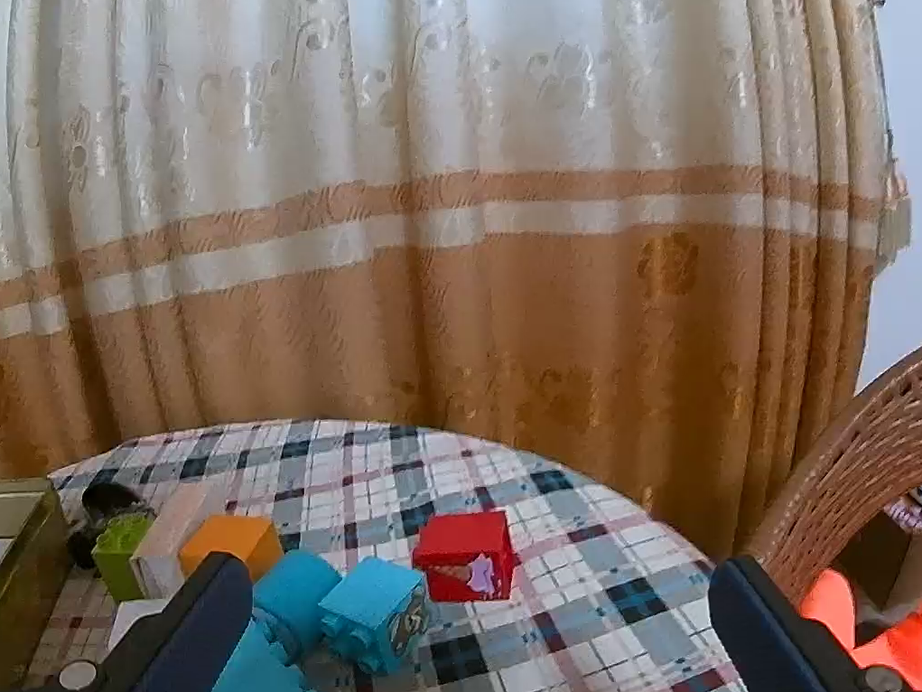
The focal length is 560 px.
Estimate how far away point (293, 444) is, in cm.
40.3
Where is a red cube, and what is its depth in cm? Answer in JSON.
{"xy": [466, 557], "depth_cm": 24.1}
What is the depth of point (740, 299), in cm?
54.8
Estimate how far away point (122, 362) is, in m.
0.453
